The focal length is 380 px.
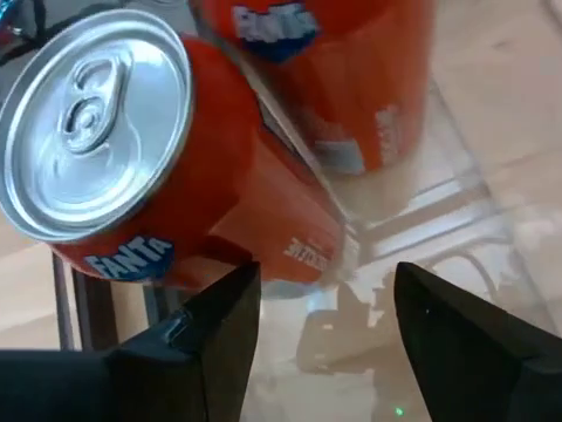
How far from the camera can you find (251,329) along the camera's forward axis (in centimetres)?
9.4

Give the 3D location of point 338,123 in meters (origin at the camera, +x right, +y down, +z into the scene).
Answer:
(0.020, -0.030, 0.130)

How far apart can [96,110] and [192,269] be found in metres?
0.042

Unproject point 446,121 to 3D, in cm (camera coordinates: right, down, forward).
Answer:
(8.0, -4.3, 18.2)

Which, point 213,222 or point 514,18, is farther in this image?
point 514,18

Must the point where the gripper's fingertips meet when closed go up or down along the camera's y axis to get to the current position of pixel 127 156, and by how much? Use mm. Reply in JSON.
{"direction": "up", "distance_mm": 31}

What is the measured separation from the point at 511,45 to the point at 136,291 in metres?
0.231

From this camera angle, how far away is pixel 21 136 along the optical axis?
90 millimetres

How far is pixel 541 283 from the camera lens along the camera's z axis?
158mm

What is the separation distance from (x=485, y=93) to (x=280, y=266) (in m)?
0.134

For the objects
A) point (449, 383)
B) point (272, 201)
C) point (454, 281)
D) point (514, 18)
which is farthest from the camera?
point (514, 18)

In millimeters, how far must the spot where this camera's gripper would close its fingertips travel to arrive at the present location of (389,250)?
75

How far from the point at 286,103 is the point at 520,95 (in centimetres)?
12.4

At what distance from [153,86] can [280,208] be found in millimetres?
46

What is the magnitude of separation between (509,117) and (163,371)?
0.188 metres

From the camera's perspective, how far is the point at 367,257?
0.575 ft

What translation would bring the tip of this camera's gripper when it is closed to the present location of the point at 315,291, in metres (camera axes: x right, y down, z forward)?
(0.007, 0.018, 0.072)

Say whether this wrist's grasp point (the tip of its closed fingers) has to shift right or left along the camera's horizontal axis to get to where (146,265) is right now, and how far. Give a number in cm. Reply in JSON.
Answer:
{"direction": "left", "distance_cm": 3.9}

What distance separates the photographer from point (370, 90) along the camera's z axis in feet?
0.376

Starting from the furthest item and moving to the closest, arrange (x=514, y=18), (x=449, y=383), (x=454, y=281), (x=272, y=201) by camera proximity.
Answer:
(x=514, y=18) → (x=454, y=281) → (x=272, y=201) → (x=449, y=383)

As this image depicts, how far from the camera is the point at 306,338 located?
0.180 m

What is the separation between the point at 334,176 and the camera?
0.612 feet

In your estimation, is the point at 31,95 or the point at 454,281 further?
the point at 454,281

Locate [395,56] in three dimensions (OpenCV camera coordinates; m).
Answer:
(0.032, -0.042, 0.105)

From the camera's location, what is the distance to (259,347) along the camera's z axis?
186mm

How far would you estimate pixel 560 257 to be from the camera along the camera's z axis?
0.158m
